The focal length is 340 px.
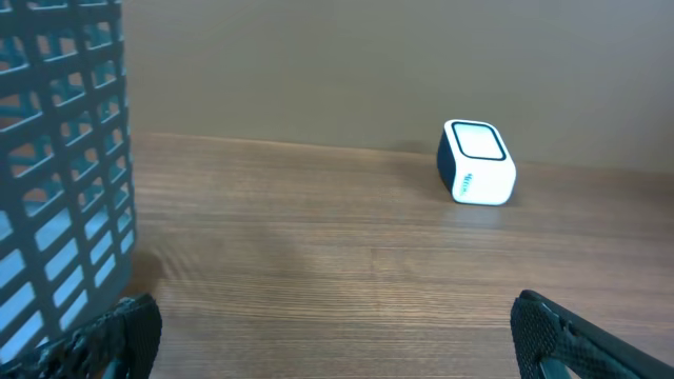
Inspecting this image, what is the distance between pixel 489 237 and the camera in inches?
17.03

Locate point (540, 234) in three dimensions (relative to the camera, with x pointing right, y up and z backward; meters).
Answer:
(0.269, -0.058, -0.450)

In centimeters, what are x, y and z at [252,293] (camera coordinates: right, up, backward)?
(-8.0, -9.5, -31.6)

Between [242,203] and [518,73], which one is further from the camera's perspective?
[518,73]

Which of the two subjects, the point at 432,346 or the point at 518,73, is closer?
the point at 432,346

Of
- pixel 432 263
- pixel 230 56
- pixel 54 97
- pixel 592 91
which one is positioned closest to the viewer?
pixel 54 97

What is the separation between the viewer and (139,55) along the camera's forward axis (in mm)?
530

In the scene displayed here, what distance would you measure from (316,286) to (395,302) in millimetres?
77

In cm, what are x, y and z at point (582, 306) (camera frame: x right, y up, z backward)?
(25.0, -11.9, -34.5)

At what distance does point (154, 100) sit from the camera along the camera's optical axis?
56.9 centimetres

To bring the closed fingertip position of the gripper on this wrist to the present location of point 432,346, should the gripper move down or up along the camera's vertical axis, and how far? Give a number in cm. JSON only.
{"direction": "down", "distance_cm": 9.9}

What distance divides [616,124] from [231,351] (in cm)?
74.0

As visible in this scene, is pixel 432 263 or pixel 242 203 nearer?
pixel 432 263

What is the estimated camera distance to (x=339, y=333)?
290 mm

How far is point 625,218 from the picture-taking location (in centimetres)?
51.0

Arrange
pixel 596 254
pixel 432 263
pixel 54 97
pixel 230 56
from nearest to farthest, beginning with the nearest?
pixel 54 97, pixel 432 263, pixel 596 254, pixel 230 56

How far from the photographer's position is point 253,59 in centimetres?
54.1

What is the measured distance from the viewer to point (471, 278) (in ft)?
1.196

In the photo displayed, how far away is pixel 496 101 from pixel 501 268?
33.5 centimetres

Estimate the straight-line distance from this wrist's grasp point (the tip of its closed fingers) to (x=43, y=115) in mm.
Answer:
175

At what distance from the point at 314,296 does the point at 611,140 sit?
658 millimetres

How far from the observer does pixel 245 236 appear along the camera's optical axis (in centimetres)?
38.5

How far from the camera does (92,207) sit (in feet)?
0.721

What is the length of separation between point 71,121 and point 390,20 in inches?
18.04

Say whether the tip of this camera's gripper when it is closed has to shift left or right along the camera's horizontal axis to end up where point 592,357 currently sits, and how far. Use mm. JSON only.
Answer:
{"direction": "right", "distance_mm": 51}

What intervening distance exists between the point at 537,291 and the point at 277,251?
280 mm

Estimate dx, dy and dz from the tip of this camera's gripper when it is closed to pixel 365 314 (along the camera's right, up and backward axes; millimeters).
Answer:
(26, -79, -215)
